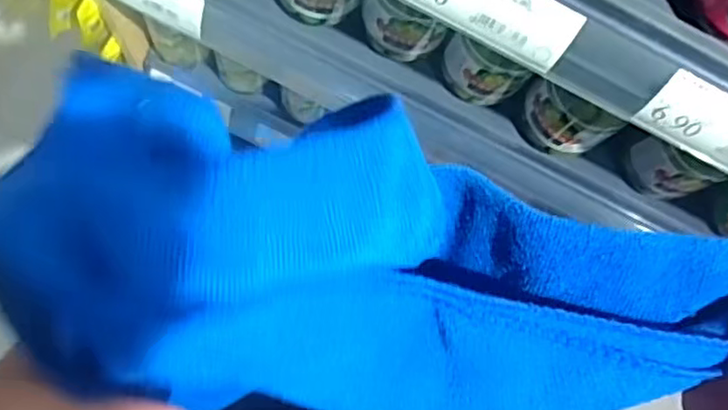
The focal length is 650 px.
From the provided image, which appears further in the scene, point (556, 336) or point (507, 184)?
point (507, 184)

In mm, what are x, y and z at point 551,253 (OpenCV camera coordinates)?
(62, 16, 216)

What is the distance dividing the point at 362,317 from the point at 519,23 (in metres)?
0.214

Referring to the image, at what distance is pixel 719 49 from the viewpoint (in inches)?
13.10

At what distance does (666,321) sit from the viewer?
0.216 m

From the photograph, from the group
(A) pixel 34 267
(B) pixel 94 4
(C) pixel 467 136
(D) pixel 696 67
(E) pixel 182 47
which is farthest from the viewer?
(E) pixel 182 47

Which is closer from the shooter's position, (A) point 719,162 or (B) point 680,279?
(B) point 680,279

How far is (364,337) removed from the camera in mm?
209

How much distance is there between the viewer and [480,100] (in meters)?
0.522

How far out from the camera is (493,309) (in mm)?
208

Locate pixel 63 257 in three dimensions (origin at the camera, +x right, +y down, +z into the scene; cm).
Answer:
(-7.2, 1.3, 15.4)

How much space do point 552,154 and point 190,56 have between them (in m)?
0.418

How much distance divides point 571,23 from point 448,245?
0.520 ft

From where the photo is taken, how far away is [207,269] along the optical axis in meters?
0.167

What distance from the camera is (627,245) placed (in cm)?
21.0

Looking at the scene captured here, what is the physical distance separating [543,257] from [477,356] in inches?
1.57

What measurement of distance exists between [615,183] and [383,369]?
0.374 meters

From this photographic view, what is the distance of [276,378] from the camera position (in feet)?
0.678

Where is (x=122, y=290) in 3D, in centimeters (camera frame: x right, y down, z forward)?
(-5.9, 2.1, 15.9)

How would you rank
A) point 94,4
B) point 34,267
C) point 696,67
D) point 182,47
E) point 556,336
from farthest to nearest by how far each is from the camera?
point 182,47 → point 94,4 → point 696,67 → point 556,336 → point 34,267

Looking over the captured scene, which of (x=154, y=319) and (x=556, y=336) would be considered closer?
(x=154, y=319)

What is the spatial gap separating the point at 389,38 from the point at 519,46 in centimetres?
15.5

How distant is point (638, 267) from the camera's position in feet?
0.699
